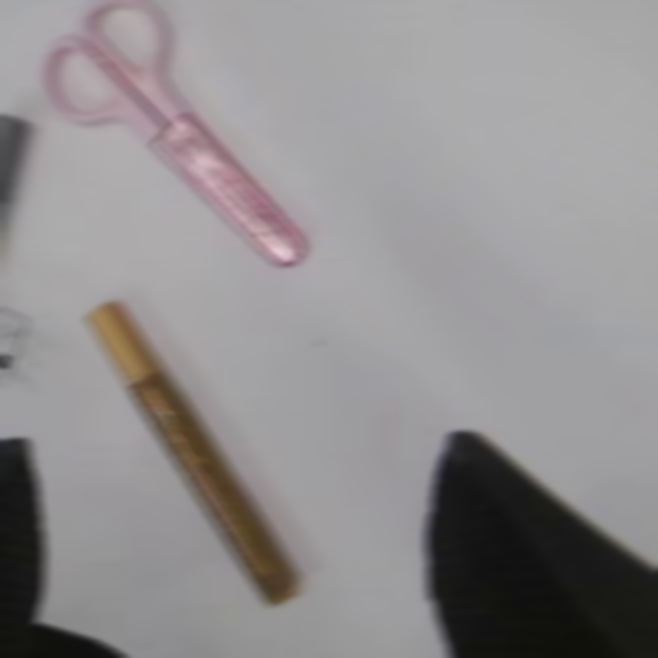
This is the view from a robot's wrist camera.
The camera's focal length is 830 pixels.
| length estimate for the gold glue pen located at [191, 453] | 12.7 cm |
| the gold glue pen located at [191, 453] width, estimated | 1.7 cm |
